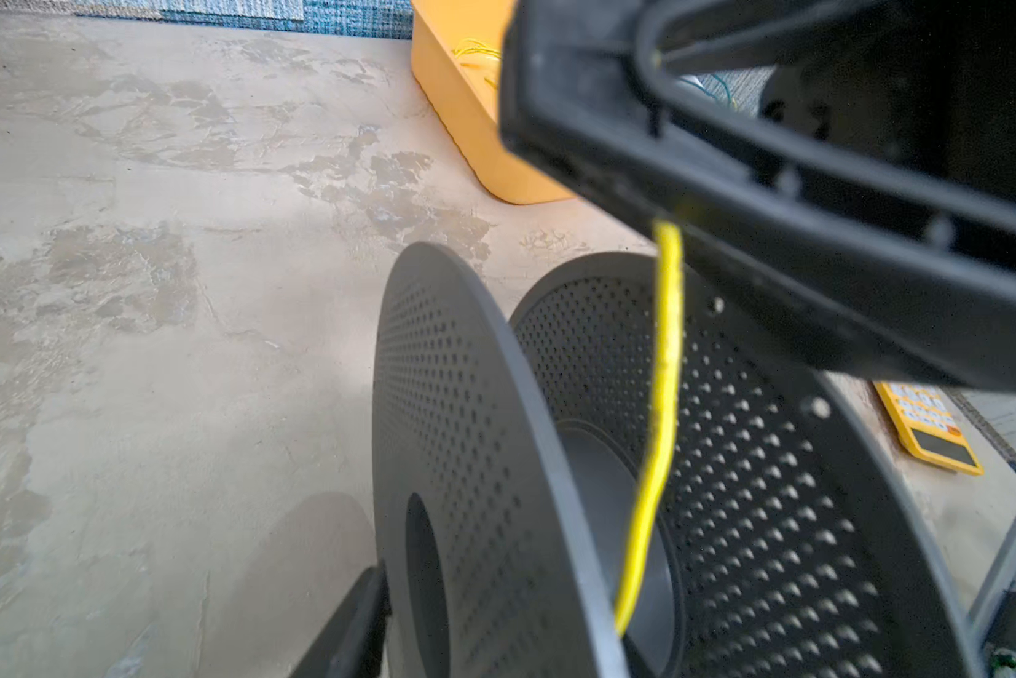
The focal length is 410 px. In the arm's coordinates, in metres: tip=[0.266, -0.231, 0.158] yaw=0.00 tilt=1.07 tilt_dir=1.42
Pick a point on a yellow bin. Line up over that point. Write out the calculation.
Yellow bin: pixel (459, 83)
Going straight down, the gripper lands at: (391, 626)
Error right in the picture ≈ 0.010 m
Error up in the picture ≈ 0.375 m
Picture right, in the arm's axes = (cos(yaw), sin(yaw)) = (cos(0.00), sin(0.00)) = (1.000, 0.000)
Picture up, in the arm's axes = (-sin(yaw), cos(yaw)) = (0.000, 1.000)
Move = error right · picture right + error up · picture up = 0.010 · (1.000, 0.000) + 0.375 · (0.000, 1.000) = (0.010, 0.375) m
Goal = tip + move = (0.266, -0.231) + (0.010, 0.375) = (0.276, 0.144) m
Length of the move = √(0.010² + 0.375²) = 0.375 m
Lined up to begin with (within 0.02 m)? 0.375 ≥ 0.02, so no
